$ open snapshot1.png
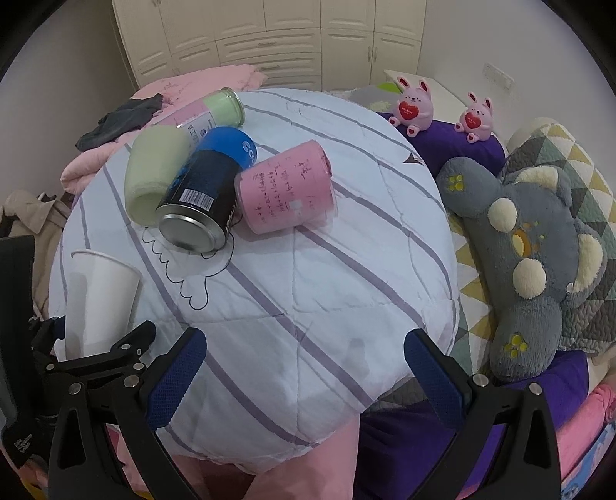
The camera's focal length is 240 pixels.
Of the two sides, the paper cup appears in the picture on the left.
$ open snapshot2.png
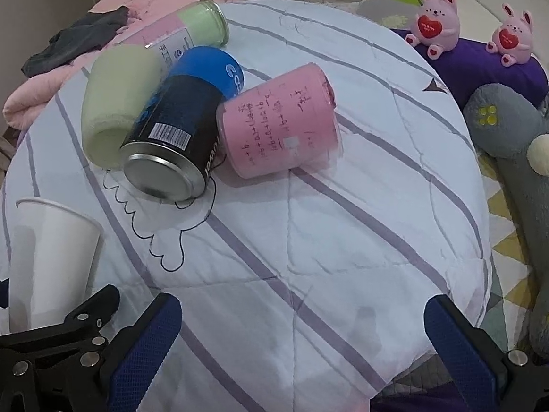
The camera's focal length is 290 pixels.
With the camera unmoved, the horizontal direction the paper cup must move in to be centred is right.
